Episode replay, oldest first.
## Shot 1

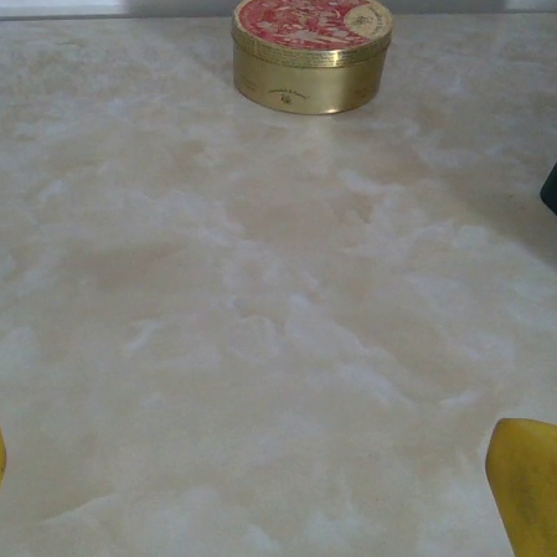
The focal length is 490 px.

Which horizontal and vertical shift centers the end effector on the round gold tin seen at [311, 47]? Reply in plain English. The alignment correction needed for the round gold tin seen at [311, 47] in the end effector's frame is 3.7 centimetres to the right and 6.1 centimetres up.
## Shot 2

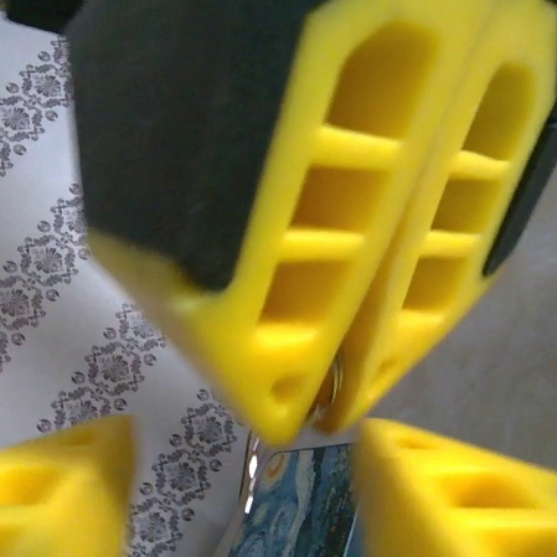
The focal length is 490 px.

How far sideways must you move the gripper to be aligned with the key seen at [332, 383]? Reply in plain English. The lateral shift required before the jaws line up with the key seen at [332, 383] is 1.2 centimetres to the right.
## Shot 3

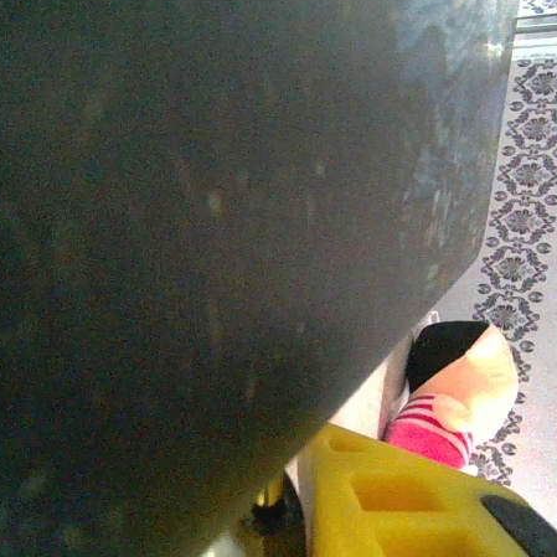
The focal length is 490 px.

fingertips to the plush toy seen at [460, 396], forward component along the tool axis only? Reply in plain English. The plush toy seen at [460, 396] lies ahead of the gripper tips, along the gripper axis, by 25.5 centimetres.
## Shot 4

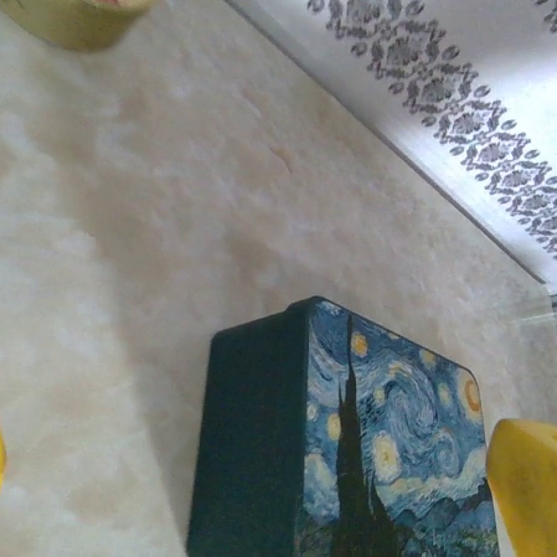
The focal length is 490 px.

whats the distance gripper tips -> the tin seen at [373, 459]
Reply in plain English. Measured at the fingertips, my distance to the tin seen at [373, 459] is 16.0 centimetres.
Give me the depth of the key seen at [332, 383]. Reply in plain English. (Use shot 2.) Measured from the camera, the key seen at [332, 383] is 6.8 centimetres away.
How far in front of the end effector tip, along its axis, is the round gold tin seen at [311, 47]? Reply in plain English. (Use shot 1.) Along the gripper's pointing direction, the round gold tin seen at [311, 47] lies ahead of the fingertips by 22.7 centimetres.
